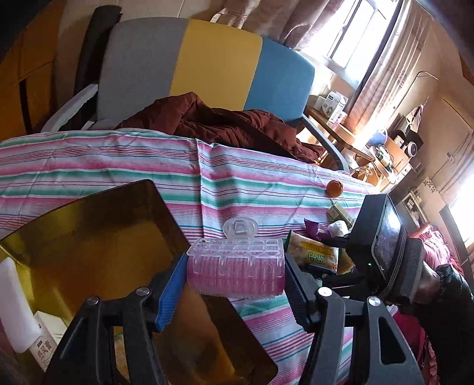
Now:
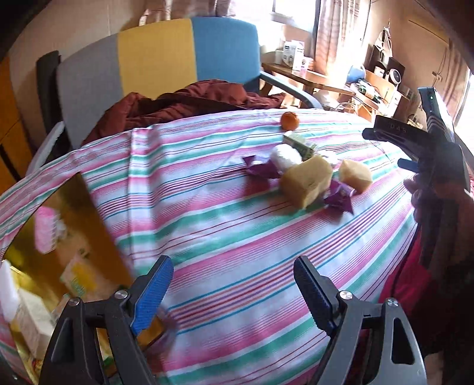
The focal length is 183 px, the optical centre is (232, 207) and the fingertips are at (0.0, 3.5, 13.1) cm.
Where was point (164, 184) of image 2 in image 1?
[240, 228]
